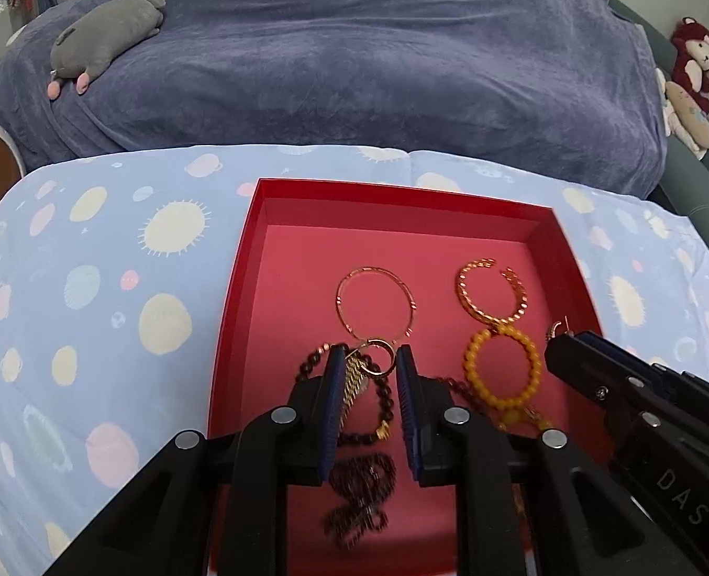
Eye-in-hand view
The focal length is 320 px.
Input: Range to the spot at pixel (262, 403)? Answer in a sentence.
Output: The spot at pixel (262, 403) is at a depth of 18.1 cm.
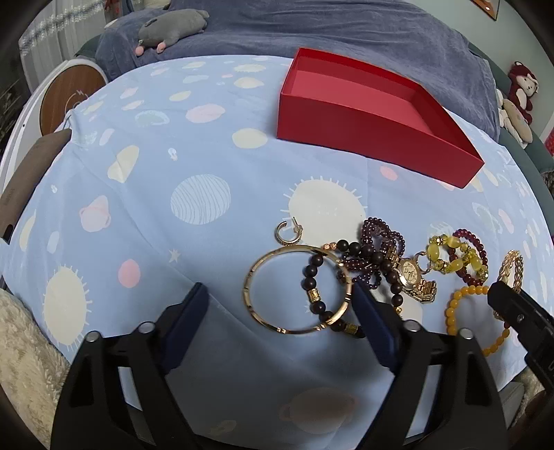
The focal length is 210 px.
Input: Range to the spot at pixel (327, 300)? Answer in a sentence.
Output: The spot at pixel (327, 300) is at a depth of 11.9 cm.
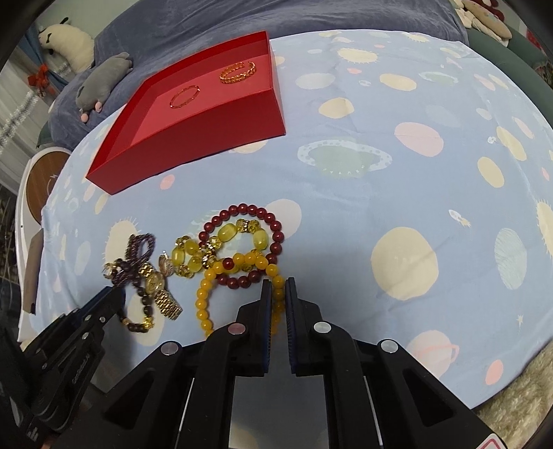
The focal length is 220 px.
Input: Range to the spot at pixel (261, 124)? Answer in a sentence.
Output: The spot at pixel (261, 124) is at a depth of 16.6 cm.
